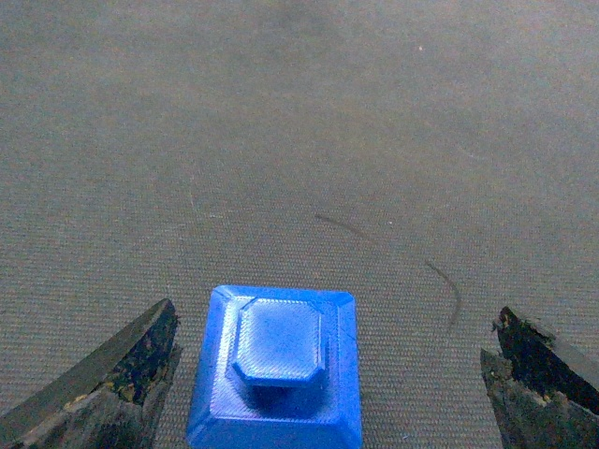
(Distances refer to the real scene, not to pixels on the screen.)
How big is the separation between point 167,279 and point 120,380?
127mm

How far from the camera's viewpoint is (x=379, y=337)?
0.187 m

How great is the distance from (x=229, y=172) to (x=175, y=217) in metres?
0.048

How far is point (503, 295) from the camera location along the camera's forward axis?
208mm

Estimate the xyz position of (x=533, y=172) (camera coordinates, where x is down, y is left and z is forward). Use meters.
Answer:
(-0.046, -0.167, 0.279)

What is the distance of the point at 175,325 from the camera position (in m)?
0.100

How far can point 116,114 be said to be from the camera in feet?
0.903

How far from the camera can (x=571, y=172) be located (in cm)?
28.3

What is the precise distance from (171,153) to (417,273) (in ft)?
0.575

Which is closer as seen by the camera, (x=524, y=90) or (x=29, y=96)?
(x=29, y=96)

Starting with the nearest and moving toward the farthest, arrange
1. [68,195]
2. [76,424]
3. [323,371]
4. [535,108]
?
[76,424]
[323,371]
[68,195]
[535,108]

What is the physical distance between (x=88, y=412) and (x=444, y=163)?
0.264m

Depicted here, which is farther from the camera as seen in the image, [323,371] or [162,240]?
[162,240]

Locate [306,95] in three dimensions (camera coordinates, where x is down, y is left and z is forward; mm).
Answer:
(-115, 2, 313)

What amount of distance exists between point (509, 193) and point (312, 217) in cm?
14.2

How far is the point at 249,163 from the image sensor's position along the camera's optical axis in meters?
0.254

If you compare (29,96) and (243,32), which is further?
(243,32)

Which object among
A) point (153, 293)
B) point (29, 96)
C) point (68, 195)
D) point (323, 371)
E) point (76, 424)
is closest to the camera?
point (76, 424)

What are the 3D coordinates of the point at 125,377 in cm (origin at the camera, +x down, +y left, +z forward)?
(2.9, 3.7, 7.5)

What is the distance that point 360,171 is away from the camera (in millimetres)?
259

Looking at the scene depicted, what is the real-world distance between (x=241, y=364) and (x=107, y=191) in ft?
0.601

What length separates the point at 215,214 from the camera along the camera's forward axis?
0.224m

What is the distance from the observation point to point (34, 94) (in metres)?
0.281
